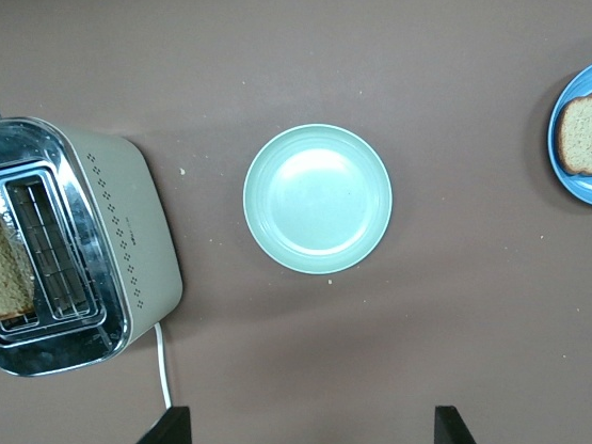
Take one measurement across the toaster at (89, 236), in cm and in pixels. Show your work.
Physical span ≈ 24.4 cm
Edge pixels: (89, 131), (89, 364)
Apparent span = 364 - 131 = 233 px
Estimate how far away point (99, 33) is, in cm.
52.7
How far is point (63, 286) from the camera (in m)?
0.41
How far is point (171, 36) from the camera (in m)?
0.53
